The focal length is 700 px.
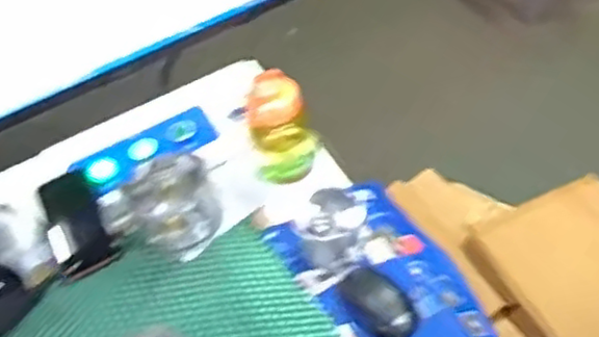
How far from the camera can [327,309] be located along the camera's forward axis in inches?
35.46

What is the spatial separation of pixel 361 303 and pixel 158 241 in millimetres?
273

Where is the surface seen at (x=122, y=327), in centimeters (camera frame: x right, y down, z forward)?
(-21.0, 19.0, 92.6)

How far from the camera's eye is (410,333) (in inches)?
33.61

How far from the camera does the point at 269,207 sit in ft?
3.46

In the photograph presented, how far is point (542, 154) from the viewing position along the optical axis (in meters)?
2.28

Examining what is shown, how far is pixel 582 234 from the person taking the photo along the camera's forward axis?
174.9cm

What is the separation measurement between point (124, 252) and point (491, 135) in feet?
5.18

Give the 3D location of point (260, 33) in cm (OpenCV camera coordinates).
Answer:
(-13.0, -46.2, 241.0)

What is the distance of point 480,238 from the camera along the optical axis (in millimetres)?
1810

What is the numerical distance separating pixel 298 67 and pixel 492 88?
2.197 feet

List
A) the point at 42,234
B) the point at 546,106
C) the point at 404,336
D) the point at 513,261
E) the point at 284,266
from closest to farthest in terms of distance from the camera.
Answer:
the point at 404,336 < the point at 284,266 < the point at 42,234 < the point at 513,261 < the point at 546,106

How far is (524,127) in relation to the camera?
229.0 cm

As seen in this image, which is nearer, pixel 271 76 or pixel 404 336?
pixel 404 336

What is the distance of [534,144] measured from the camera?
2284 millimetres

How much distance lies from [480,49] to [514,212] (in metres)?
0.74

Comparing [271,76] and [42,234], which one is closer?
[271,76]

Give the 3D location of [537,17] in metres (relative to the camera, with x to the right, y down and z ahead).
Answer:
(0.845, -0.537, 2.362)

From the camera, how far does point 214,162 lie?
44.12 inches

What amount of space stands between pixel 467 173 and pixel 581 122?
1.413ft

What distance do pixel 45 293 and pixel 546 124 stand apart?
1.76m

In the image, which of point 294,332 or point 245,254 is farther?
point 245,254

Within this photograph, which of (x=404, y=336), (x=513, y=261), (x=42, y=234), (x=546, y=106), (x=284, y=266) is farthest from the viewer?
(x=546, y=106)
